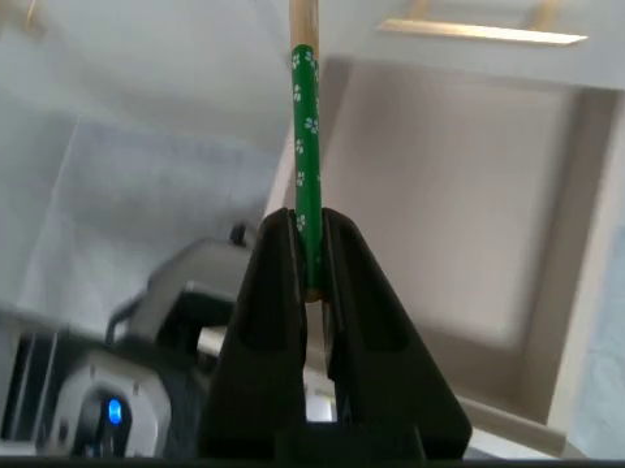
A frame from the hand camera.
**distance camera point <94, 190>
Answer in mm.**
The camera is 1211 millimeters from point <94, 190>.

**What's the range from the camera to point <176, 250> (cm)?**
113.8 centimeters or so.

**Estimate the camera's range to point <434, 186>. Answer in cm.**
Roughly 61.3 centimeters.

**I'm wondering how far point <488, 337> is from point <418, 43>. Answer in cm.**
About 38.2 centimeters, straight-line.

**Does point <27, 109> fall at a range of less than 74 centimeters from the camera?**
No.

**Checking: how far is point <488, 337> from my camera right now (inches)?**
Approximately 23.0 inches.

